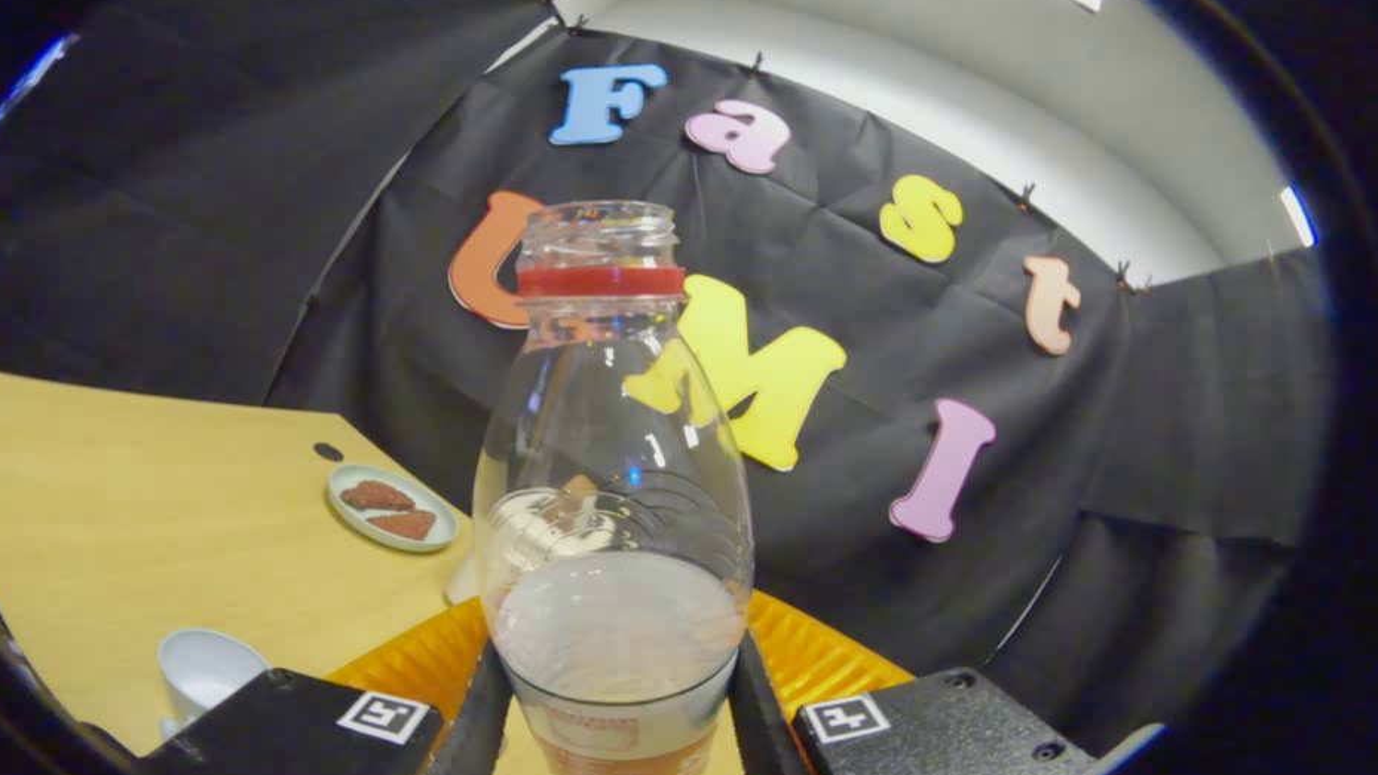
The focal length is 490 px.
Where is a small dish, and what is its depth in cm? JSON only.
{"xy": [351, 472], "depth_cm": 64.6}
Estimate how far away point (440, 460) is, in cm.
88.2
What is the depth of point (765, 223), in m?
0.92
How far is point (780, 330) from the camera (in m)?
0.86
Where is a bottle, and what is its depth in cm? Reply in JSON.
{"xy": [609, 475], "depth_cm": 8.6}
